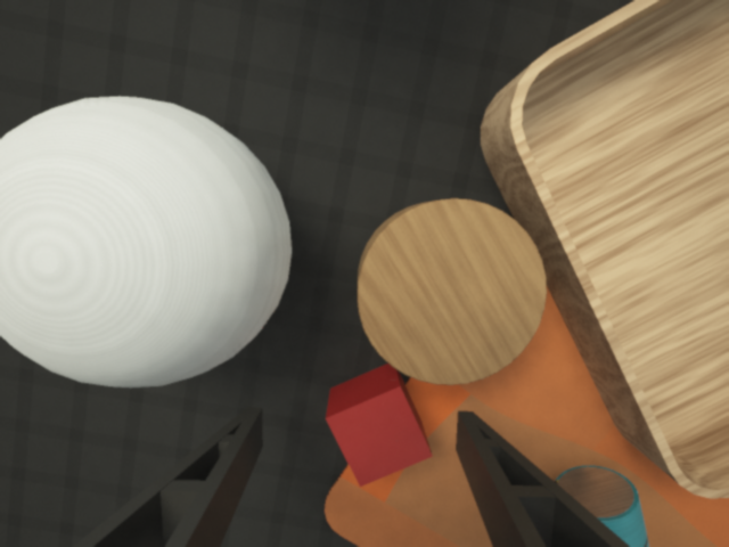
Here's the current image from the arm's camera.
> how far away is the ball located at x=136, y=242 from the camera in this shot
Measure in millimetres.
Roughly 70mm.
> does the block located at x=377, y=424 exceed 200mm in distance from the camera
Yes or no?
No.
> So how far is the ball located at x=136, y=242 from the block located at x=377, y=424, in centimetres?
Roughly 8.7cm.
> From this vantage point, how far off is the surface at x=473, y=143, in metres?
Roughly 0.133m.
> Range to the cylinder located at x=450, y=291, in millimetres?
Roughly 113mm.
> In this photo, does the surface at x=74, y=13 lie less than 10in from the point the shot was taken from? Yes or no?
Yes.
